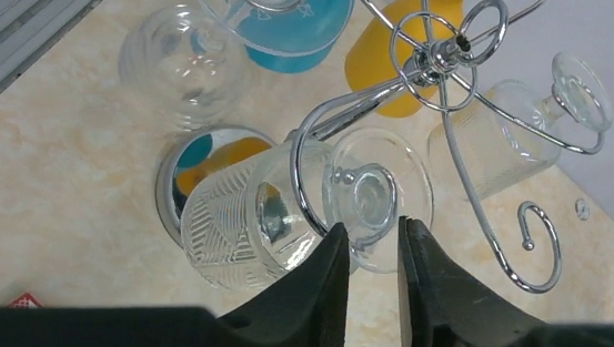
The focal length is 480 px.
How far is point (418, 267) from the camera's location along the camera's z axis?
0.326 feet

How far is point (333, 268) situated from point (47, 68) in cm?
45.3

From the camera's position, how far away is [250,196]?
0.203 metres

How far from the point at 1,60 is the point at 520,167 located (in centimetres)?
46.8

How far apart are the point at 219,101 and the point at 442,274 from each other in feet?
1.542

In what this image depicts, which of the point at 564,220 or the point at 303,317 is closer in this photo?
the point at 303,317

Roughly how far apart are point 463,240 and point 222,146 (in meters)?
0.363

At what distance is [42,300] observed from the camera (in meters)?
0.424

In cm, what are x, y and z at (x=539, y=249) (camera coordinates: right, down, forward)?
(37.4, 12.5, 73.2)

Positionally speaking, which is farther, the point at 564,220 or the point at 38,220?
the point at 564,220

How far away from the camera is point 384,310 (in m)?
0.569

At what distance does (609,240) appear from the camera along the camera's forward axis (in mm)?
835

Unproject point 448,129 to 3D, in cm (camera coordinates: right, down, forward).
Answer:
(7.3, -2.3, 24.0)

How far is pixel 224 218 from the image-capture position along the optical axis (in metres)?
0.218

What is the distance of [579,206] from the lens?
81.4 centimetres

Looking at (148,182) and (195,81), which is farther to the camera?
(195,81)

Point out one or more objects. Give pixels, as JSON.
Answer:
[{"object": "silver wire rack", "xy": [441, 57]}]

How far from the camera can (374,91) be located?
0.238 meters
